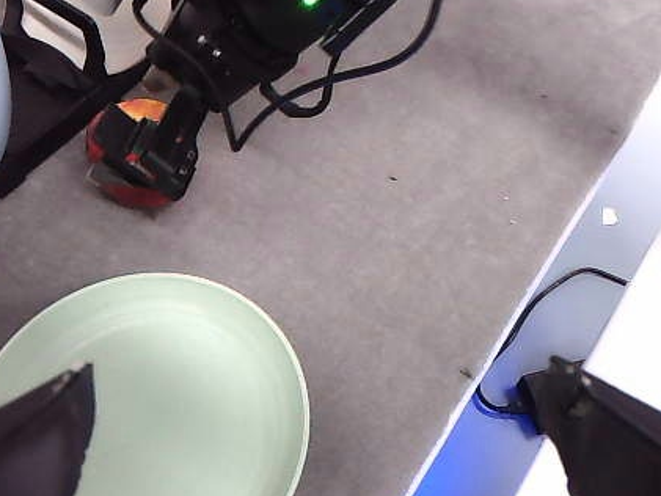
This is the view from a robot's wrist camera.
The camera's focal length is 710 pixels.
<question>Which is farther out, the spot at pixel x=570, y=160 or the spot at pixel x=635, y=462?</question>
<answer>The spot at pixel x=570, y=160 is farther.</answer>
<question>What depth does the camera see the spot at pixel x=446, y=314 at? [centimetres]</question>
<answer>49.8 cm from the camera.</answer>
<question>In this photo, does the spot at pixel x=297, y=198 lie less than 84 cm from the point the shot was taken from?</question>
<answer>Yep.</answer>
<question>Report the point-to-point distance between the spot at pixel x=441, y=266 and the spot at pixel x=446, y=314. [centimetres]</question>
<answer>I get 3.9 cm.</answer>
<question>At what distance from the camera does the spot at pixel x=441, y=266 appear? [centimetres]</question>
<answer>51.8 cm from the camera.</answer>
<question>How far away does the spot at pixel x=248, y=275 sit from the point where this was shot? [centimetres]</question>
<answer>Around 50.9 cm.</answer>
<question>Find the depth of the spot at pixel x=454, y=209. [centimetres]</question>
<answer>Depth: 54.5 cm.</answer>
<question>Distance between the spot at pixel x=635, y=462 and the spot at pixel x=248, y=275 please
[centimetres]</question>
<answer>Best guess: 41.9 cm.</answer>
